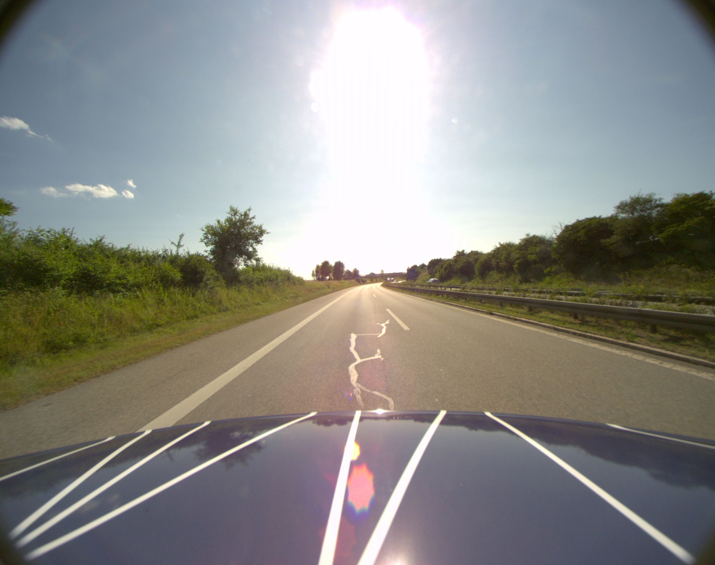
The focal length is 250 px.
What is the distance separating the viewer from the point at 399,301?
20255 millimetres

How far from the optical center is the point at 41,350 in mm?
6850

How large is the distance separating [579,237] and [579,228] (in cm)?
122

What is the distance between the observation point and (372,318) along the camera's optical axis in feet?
37.0

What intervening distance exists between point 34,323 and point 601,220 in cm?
4180

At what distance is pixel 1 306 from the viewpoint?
696 cm

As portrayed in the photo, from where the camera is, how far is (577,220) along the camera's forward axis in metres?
29.5

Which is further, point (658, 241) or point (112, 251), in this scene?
point (658, 241)

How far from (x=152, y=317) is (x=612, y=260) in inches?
1463

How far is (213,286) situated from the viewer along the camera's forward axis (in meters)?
16.8

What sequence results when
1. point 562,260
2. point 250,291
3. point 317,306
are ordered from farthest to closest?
point 562,260
point 250,291
point 317,306

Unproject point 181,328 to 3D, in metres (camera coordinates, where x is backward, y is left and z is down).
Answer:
(-11.26, 7.97, 1.91)

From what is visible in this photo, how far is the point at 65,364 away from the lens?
6757 millimetres

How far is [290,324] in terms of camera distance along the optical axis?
33.2ft

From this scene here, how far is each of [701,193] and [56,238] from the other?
39.5 metres

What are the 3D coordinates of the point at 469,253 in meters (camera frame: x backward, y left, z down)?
(-64.24, -28.28, -8.02)

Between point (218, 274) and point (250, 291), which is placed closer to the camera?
point (218, 274)

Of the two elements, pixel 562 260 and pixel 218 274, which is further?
pixel 562 260

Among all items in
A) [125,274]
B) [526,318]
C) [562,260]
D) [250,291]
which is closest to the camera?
[526,318]

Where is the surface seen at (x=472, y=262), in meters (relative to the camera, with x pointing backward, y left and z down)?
(-58.02, -26.25, -5.27)

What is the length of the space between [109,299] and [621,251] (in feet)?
125

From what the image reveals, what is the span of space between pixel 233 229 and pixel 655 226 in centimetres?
3680

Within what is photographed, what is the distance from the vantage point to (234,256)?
74.2 feet
